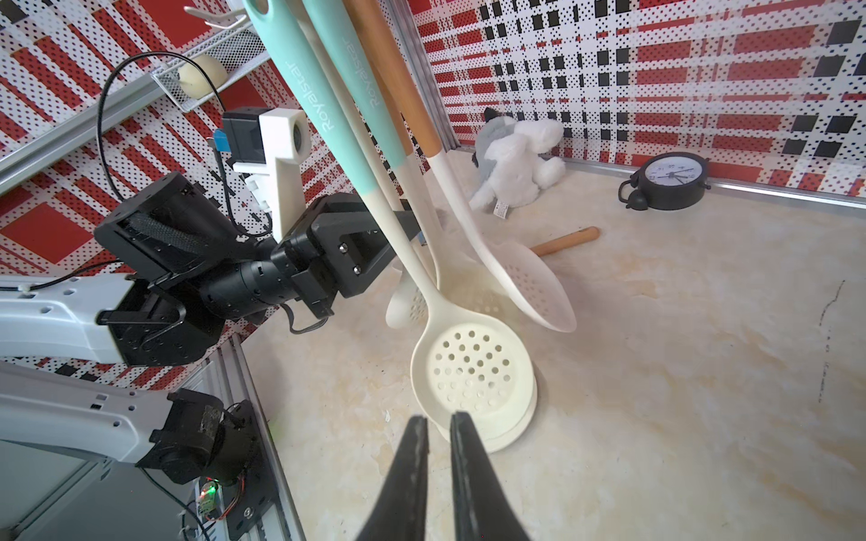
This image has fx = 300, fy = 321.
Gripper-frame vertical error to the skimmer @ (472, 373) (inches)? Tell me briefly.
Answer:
You'd move 4.5 inches down.
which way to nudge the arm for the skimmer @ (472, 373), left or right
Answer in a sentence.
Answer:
To reach the skimmer @ (472, 373), the hand has to go right.
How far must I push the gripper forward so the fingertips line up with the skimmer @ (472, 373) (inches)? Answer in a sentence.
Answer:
Only counting the approach direction, the skimmer @ (472, 373) is forward of the fingertip plane by 5.6 inches.
